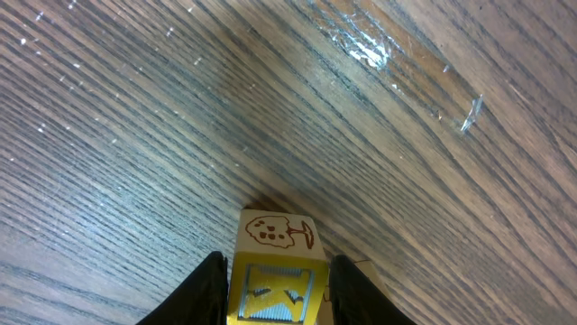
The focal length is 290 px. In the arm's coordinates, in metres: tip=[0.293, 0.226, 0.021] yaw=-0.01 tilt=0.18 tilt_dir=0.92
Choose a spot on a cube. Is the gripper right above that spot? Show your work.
Cube: at (279, 279)
Going straight down, the gripper lands at: (285, 268)
Gap right in the image ≈ -0.002 m
Gap up in the image ≈ 0.000 m
Image right, in the arm's axes = (cos(yaw), sin(yaw)) = (cos(-0.01), sin(-0.01)) = (1.000, -0.010)
Image up, in the arm's axes = (-sin(yaw), cos(yaw)) = (0.010, 1.000)
Move = gap right × image right + gap up × image up = -0.002 × (1.000, -0.010) + 0.000 × (0.010, 1.000) = (-0.002, 0.000) m
Goal = tip + move = (0.293, 0.226) + (-0.002, 0.000) = (0.291, 0.226) m
Distance to move = √((-0.002)² + 0.000²) = 0.002 m
Lined up (within 0.02 m)? 0.002 < 0.02, so yes
